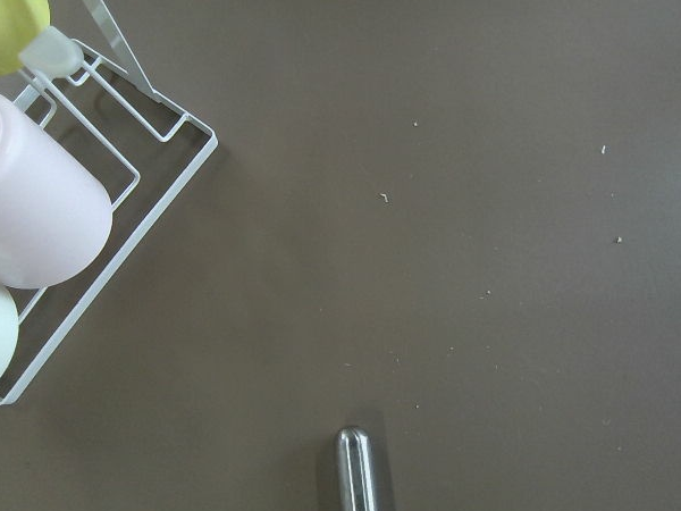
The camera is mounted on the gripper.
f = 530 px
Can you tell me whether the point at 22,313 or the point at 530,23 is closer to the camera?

point at 22,313

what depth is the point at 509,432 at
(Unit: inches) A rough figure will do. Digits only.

14

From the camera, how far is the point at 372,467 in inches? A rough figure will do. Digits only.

14

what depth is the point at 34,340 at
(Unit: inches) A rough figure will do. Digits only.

14

